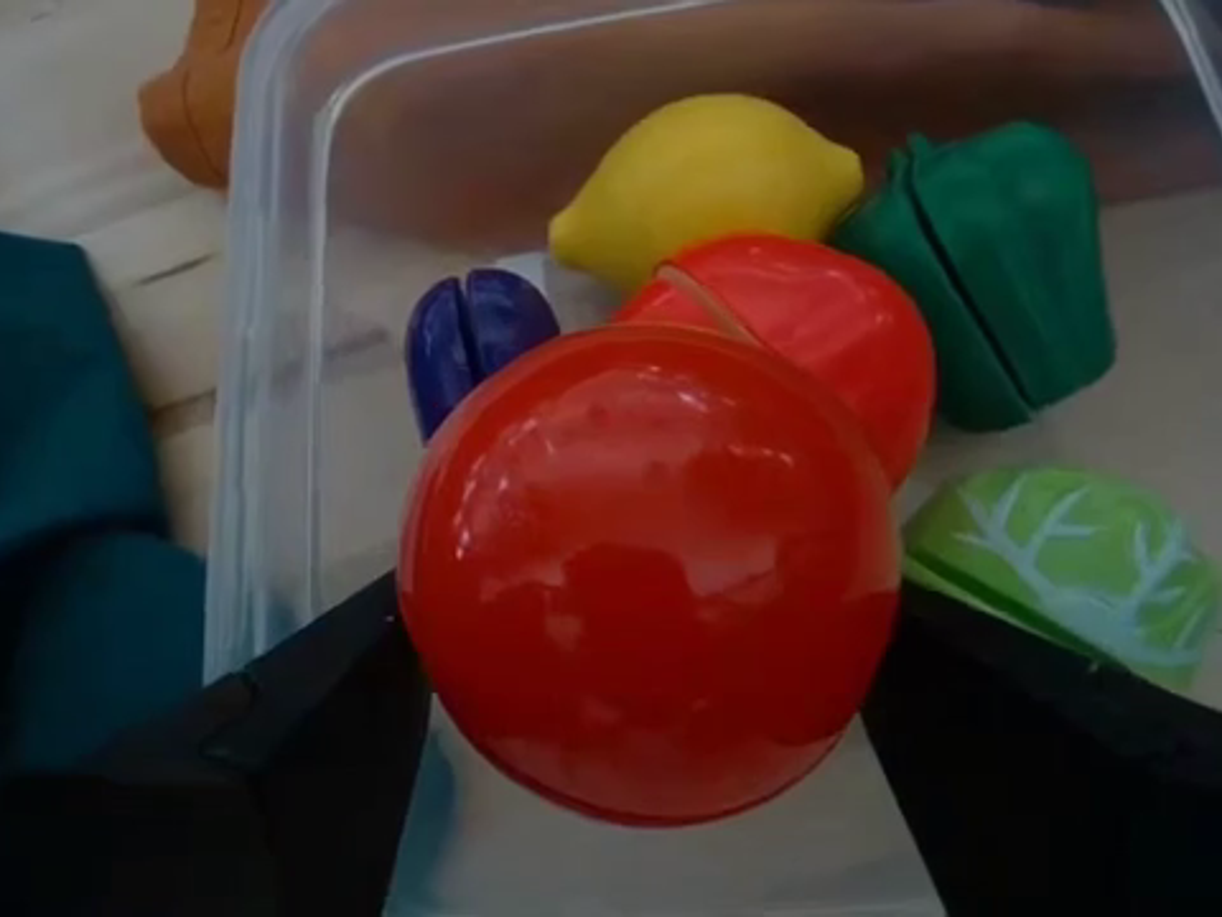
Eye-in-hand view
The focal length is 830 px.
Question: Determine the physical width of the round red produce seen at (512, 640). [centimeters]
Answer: approximately 5.0 cm

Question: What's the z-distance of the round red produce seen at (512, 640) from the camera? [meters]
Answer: approximately 0.076 m

